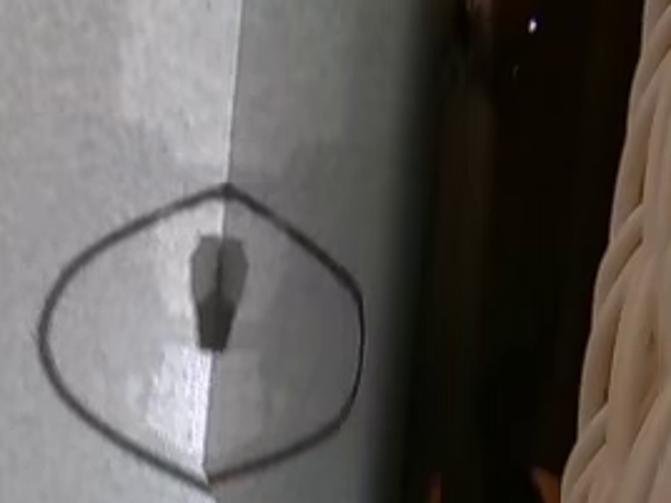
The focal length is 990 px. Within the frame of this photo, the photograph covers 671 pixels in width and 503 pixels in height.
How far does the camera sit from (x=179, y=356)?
492mm

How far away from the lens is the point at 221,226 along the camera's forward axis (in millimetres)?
496

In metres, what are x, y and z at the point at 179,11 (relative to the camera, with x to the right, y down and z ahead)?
(-0.079, -0.121, 0.499)

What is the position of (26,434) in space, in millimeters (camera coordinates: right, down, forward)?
(-160, 95, 489)

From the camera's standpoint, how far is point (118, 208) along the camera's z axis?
0.495 metres

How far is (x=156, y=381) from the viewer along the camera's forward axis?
0.491 metres

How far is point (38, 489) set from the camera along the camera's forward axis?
488mm

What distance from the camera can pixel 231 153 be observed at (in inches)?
18.53

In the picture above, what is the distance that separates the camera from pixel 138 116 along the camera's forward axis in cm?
49.7

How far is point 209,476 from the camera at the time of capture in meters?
0.463

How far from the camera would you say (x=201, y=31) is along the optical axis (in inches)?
19.65

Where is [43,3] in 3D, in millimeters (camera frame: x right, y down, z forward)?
(-150, -128, 498)
